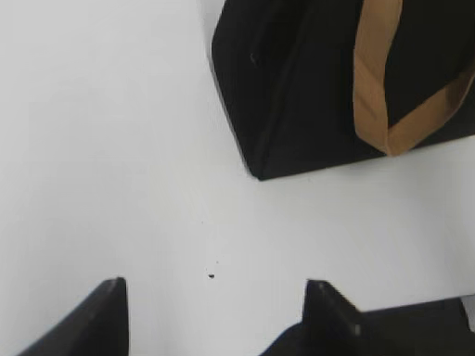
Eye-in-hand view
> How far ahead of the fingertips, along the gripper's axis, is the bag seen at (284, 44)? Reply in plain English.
Only counting the approach direction, the bag seen at (284, 44) is forward of the fingertip plane by 210 mm.
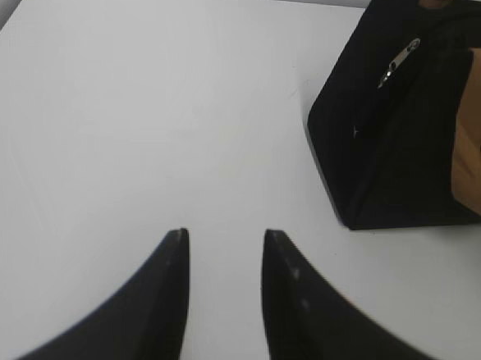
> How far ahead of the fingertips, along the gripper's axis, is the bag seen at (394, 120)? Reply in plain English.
Only counting the approach direction, the bag seen at (394, 120) is forward of the fingertip plane by 206 mm.
